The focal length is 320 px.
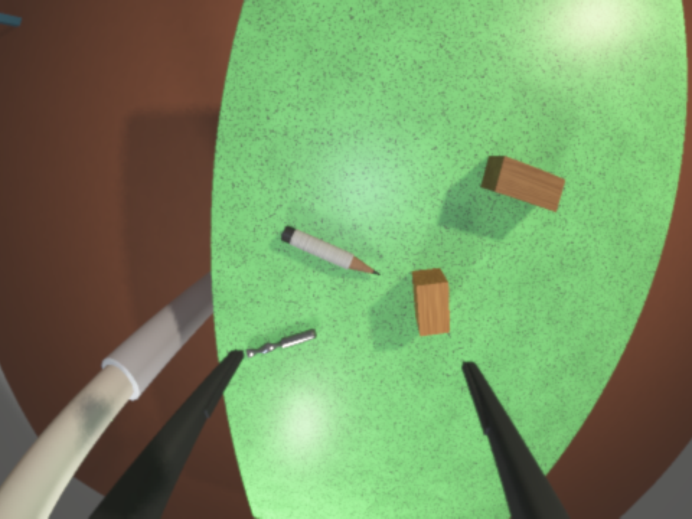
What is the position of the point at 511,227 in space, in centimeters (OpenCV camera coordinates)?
(18.5, -3.7, 32.0)

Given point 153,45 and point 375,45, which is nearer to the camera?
point 375,45

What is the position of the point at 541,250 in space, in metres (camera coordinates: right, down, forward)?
(0.231, -0.011, 0.324)

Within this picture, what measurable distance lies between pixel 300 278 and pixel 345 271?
5.3cm

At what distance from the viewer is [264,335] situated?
39.0 centimetres

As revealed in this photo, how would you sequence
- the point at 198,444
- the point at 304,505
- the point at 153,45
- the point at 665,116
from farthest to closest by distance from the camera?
1. the point at 198,444
2. the point at 153,45
3. the point at 304,505
4. the point at 665,116

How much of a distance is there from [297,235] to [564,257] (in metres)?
0.320

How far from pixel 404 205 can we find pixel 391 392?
252mm

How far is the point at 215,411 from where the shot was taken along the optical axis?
172.0 cm

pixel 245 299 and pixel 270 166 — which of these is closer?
pixel 270 166

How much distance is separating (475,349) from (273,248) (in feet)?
0.919

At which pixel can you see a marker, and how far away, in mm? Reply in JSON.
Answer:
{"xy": [325, 250], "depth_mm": 329}

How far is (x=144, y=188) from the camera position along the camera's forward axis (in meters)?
1.318

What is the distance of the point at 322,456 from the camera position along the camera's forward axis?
46.0 cm

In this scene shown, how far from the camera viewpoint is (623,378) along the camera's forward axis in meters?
1.438

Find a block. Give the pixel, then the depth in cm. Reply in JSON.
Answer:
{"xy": [431, 302], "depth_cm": 30.9}

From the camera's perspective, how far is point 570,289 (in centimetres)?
33.5

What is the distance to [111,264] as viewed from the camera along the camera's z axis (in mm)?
1470

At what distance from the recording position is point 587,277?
328 mm
